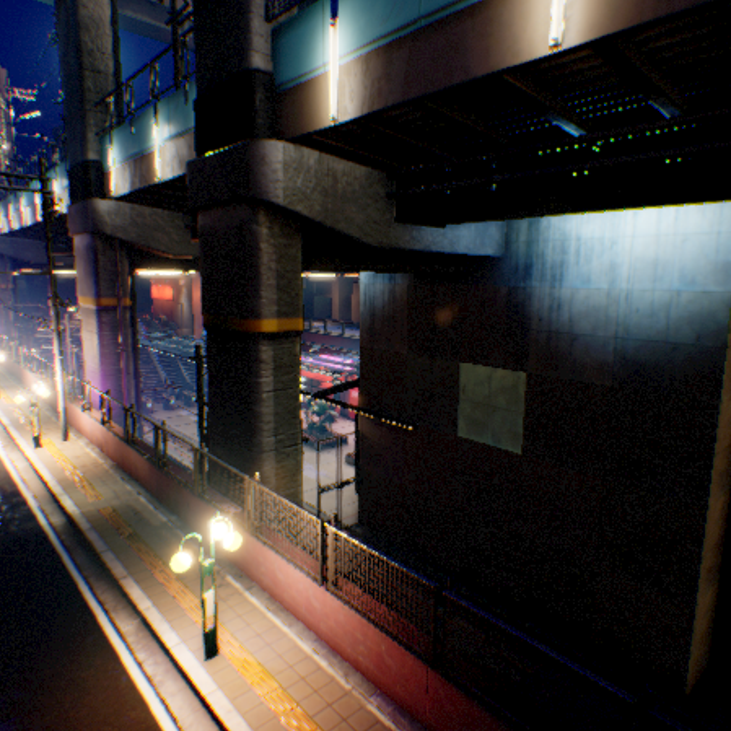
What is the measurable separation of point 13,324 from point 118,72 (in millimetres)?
33565

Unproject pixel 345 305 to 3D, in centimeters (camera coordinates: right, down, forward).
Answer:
(-272, -922, 7990)

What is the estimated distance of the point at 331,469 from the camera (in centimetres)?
3381

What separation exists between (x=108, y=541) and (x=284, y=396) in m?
5.25

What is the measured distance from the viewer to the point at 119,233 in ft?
76.0

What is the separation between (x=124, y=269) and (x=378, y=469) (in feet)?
48.3

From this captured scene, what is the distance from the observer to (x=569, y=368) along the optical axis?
16.8m

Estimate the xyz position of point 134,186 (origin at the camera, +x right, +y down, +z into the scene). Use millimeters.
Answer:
(-8802, -6884, 20547)

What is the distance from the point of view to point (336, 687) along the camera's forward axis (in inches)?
314

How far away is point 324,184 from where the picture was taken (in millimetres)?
13110

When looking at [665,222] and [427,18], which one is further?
[665,222]

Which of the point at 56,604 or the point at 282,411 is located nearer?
the point at 56,604

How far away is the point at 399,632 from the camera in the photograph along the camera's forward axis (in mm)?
7661

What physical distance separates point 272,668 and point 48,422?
60.9ft

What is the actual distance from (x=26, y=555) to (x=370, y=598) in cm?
867

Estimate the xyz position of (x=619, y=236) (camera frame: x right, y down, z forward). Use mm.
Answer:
(7644, -3854, 15178)

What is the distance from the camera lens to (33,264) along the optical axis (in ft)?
164

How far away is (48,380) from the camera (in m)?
25.7

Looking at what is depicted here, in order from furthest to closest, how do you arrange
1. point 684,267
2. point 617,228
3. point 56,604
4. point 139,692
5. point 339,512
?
point 339,512 > point 617,228 > point 684,267 > point 56,604 > point 139,692

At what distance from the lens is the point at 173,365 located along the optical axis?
5763 centimetres

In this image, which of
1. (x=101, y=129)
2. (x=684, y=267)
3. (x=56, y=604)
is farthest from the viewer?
(x=101, y=129)

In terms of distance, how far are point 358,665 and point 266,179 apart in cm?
1008

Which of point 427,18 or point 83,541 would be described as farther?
point 83,541
